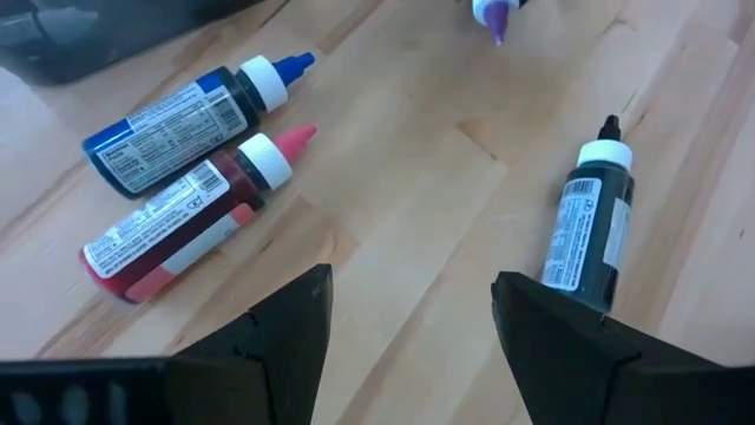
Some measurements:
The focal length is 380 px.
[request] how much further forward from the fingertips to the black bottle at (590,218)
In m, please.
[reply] 0.085 m or so.
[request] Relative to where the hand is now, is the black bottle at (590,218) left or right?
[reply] Confirmed: right.
